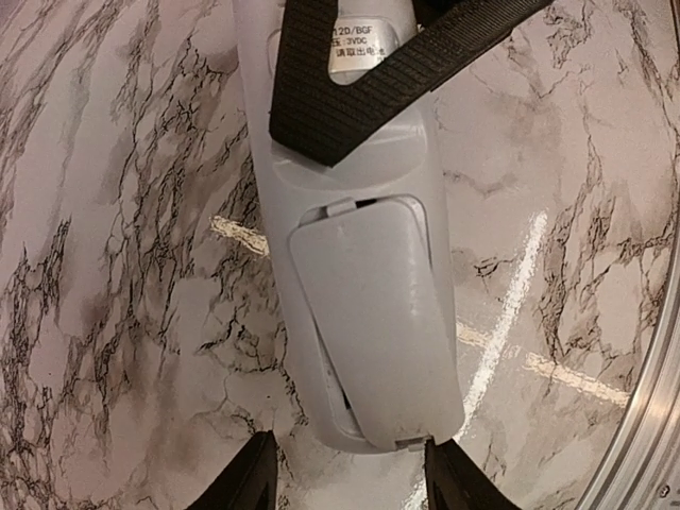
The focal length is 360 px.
Input: Guess how far the spot at (114, 24) is from the lens. Tell me briefly.
Output: The camera is 20.8 cm from the spot at (114, 24).
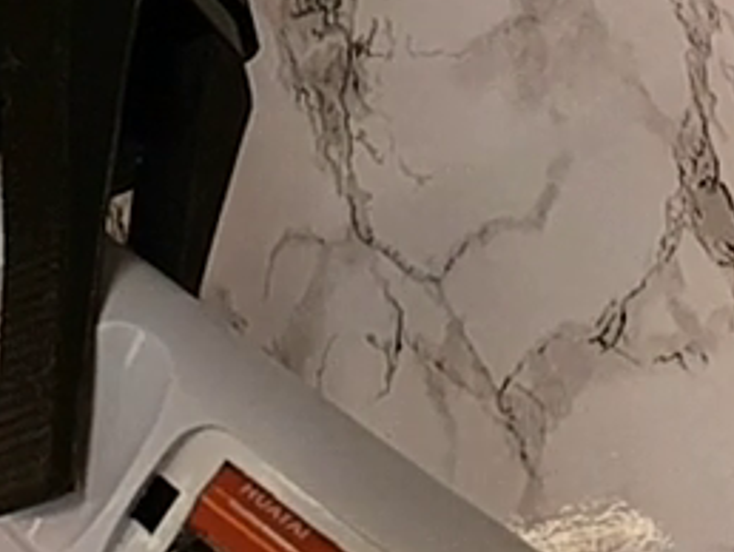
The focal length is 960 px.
Input: Guess how far the spot at (325, 530) is from the lens. Tell me briefly.
Output: The camera is 11.1 cm from the spot at (325, 530).
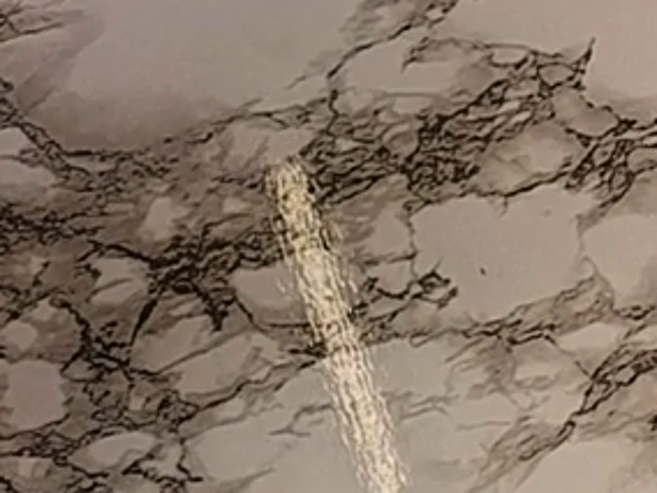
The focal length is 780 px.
Input: Guess how far the spot at (15, 149) is from the lens. Tell me briefly.
Output: The camera is 24.6 cm from the spot at (15, 149).
